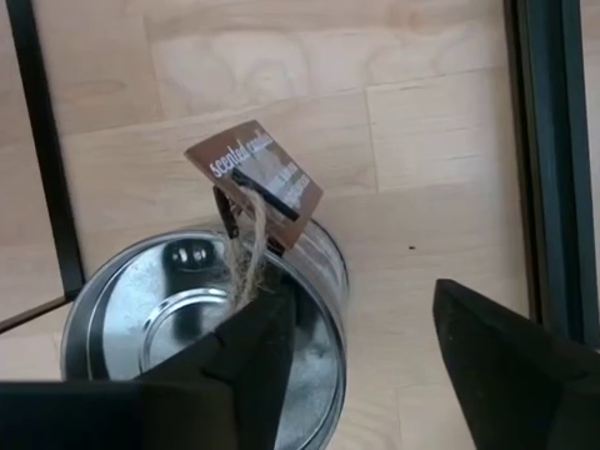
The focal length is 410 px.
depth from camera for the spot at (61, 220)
0.169 m
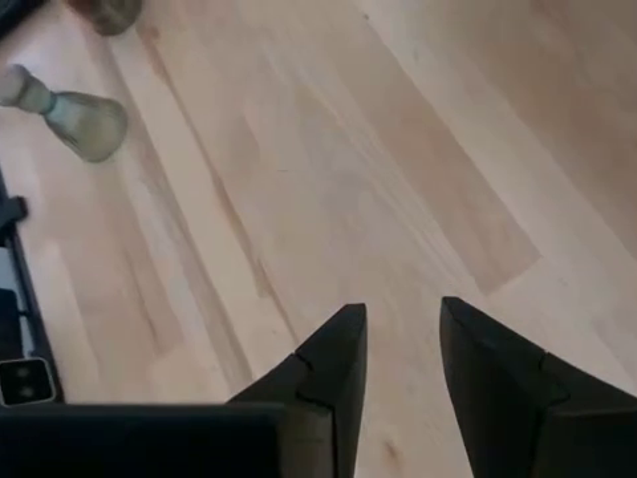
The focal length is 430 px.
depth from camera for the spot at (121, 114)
0.464 m
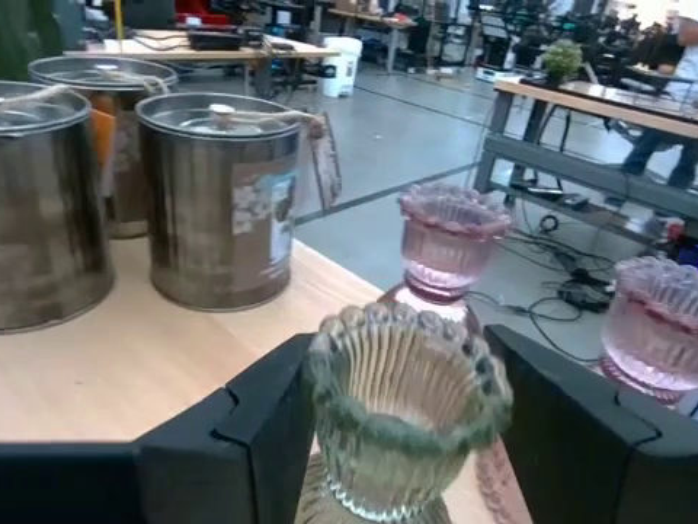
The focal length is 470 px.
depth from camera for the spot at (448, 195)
0.177 m
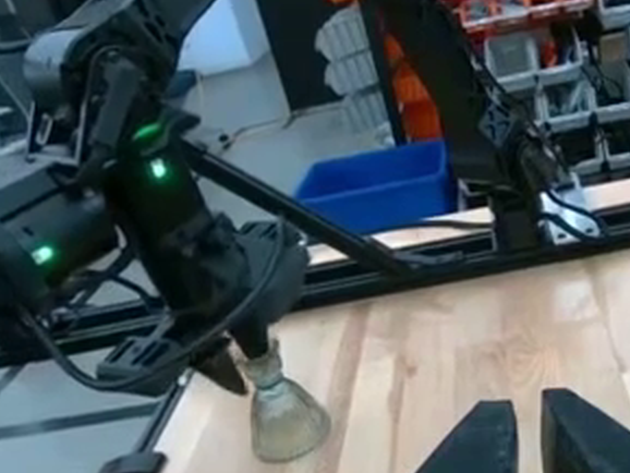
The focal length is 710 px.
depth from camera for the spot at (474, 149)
0.682 m
